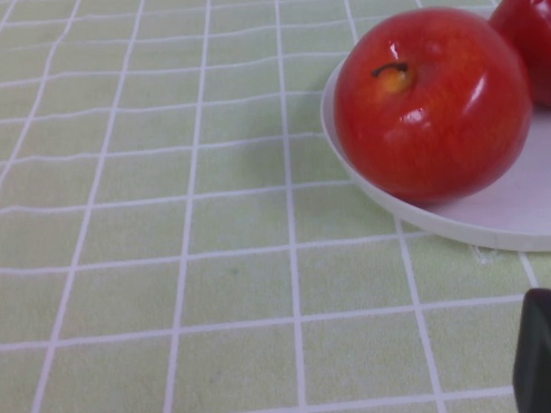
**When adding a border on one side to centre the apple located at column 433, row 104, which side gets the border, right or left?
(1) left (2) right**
2

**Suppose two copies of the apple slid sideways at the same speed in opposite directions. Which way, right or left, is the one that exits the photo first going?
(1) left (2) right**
2

